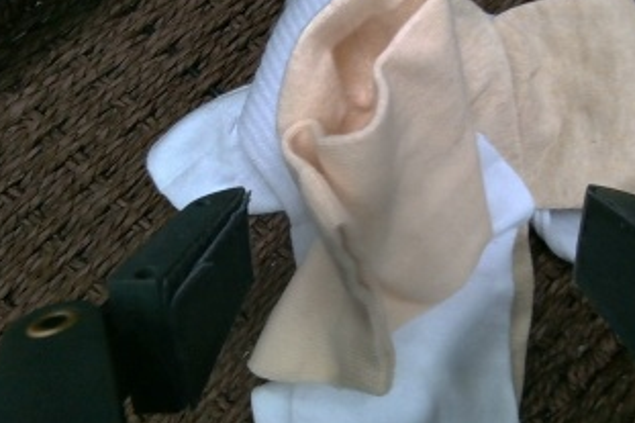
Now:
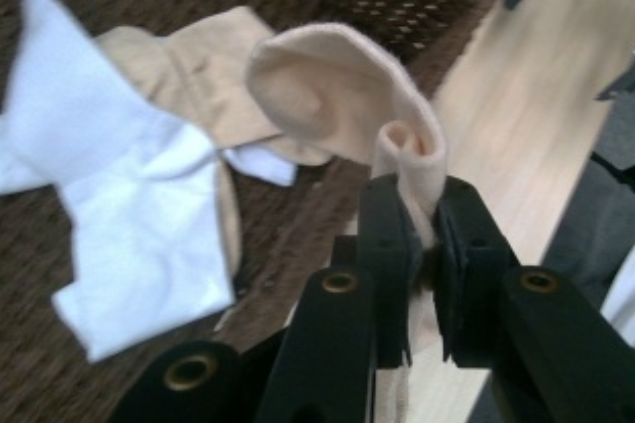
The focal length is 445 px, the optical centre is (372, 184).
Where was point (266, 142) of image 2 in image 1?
hidden
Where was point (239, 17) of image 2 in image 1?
[619, 0]
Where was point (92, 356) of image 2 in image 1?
out of view
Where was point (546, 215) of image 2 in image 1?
out of view
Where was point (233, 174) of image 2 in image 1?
[536, 251]
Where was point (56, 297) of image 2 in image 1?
[254, 395]
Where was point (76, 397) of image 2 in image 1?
out of view
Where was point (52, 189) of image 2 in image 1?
[275, 216]
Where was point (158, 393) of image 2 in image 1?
on the gripper
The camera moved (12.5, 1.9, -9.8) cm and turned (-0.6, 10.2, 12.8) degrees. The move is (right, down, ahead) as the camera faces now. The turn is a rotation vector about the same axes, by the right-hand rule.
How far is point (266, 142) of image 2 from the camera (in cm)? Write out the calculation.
In image 1: hidden, so can't triangulate
Depth: about 27.8 cm
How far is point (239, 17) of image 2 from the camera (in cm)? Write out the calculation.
In image 1: (619, 0)
Lens distortion: small
With the camera's turn undone = (619, 0) rotated by (0.6, -10.2, -12.8) degrees = (482, -31)
Shift in x = 482 - 239 = 243 px
Pixels from centre = 482 - 372 = 110 px
Depth = (focal length * move right - pixels from centre * move ahead) / shift = (445 * 12.5 - 110 * (-9.8)) / 243 = (5562.5 - (-1078)) / 243 = 6640.5 / 243 = 27.3 cm
